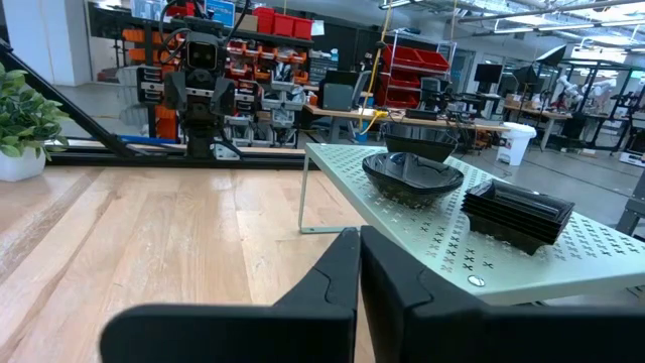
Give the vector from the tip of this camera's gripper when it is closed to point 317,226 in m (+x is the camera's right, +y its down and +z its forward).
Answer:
(-0.021, 0.051, 0.417)

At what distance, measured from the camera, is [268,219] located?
0.530 m

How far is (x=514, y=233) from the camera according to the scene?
23.8 cm

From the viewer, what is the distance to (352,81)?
263.9 centimetres

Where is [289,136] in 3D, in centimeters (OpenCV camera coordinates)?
(-29.0, -39.1, 271.4)

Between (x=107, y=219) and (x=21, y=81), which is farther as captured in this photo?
(x=21, y=81)

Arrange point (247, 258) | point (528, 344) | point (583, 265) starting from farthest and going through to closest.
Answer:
point (247, 258) → point (583, 265) → point (528, 344)

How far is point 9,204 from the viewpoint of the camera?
1.567 feet

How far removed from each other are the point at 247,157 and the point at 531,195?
0.647m

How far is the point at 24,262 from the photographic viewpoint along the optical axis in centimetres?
36.0

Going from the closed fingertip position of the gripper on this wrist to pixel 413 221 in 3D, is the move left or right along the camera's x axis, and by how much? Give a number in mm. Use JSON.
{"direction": "right", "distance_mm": 59}

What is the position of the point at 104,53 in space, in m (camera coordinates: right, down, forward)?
(-2.946, -1.733, 4.292)

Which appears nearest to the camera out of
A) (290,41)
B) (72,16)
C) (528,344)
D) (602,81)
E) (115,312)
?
(528,344)

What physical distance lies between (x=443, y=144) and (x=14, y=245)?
53.0cm

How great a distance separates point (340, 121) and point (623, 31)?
14.905 ft

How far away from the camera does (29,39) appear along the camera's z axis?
3.915m

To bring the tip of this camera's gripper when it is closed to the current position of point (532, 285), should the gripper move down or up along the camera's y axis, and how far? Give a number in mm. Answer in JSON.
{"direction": "down", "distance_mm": 45}

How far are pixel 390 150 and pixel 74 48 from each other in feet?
17.182

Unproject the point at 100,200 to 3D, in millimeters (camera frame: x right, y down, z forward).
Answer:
(-365, 27, 523)

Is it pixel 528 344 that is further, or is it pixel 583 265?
pixel 583 265

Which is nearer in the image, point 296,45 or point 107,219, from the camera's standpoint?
point 107,219

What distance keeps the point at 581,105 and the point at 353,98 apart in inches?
162.83

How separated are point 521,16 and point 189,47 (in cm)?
549.7

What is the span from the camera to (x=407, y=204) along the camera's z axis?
283mm

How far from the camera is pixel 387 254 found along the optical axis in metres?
0.082

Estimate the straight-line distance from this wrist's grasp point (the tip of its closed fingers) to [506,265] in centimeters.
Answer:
15.6

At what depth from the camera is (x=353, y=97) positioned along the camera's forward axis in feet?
8.672
